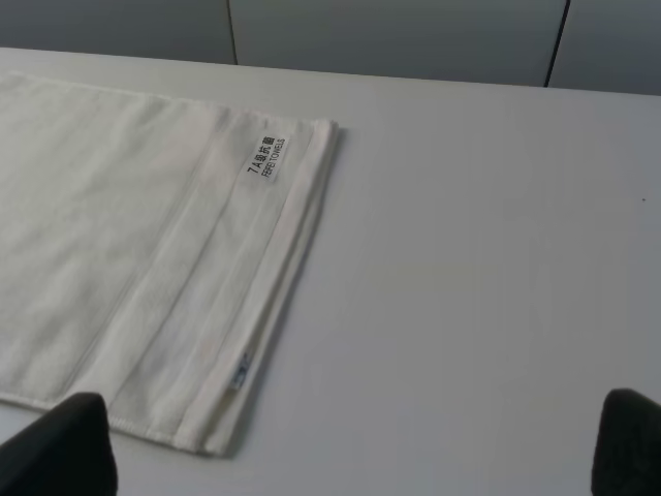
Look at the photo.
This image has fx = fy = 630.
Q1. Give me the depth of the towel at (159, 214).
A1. 50.5 centimeters

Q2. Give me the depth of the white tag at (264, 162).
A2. 54.6 centimeters

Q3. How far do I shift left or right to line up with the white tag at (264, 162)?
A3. 4.8 centimeters left

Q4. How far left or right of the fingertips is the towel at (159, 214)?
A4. 12.9 centimeters left

